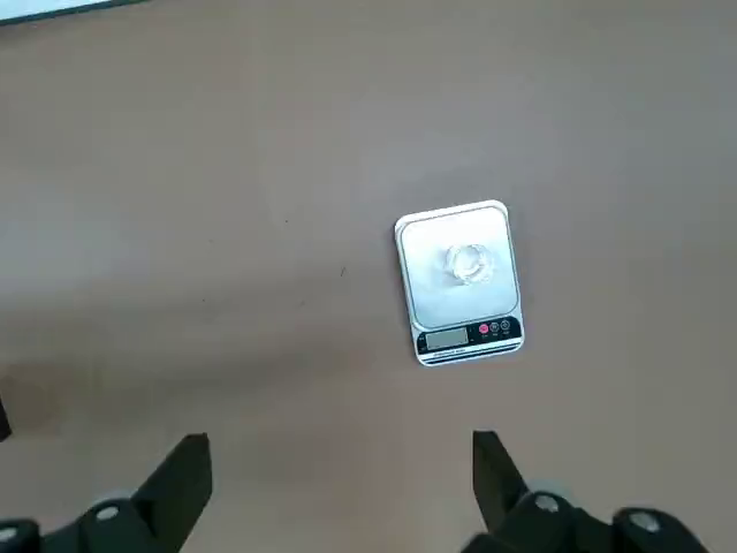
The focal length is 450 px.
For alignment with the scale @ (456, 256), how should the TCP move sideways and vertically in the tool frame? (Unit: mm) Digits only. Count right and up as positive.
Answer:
+116, +35
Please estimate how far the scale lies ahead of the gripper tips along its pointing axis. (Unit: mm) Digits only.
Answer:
413
